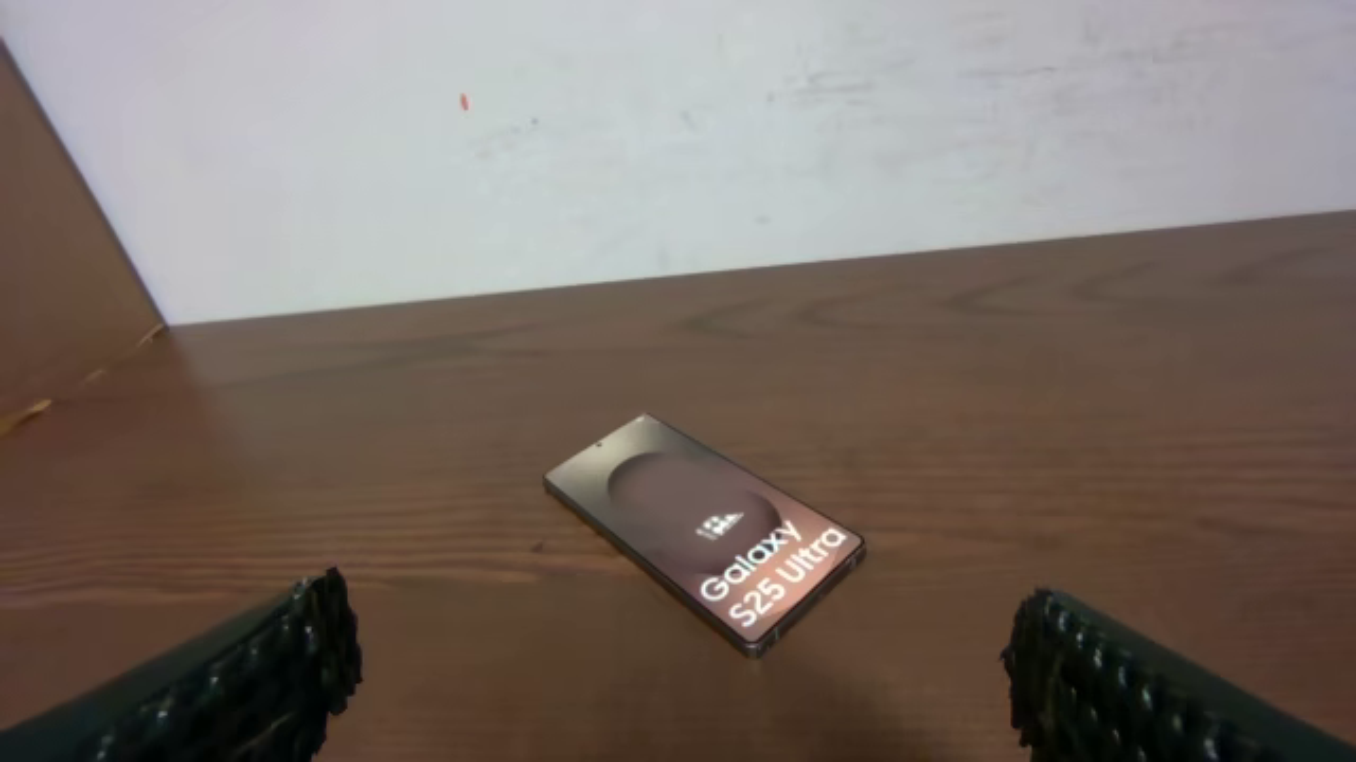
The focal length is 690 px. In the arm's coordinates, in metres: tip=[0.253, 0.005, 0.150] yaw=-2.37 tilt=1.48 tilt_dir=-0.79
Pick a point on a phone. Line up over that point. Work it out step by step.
Phone: pixel (736, 547)
Spot straight below the gripper: below the image
Offset right in the image ≈ 0.008 m
Offset up in the image ≈ 0.167 m
Image right, in the arm's axes = (cos(yaw), sin(yaw)) = (cos(-2.37), sin(-2.37)) = (-0.717, -0.697)
Image up, in the arm's axes = (-sin(yaw), cos(yaw)) = (0.697, -0.717)
Move = offset right × image right + offset up × image up = 0.008 × (-0.717, -0.697) + 0.167 × (0.697, -0.717) = (0.111, -0.125) m
Goal = tip + move = (0.253, 0.005) + (0.111, -0.125) = (0.364, -0.120) m
Distance to move = √(0.111² + (-0.125)²) = 0.167 m
Already lined up (within 0.02 m)? 0.167 ≥ 0.02, so no
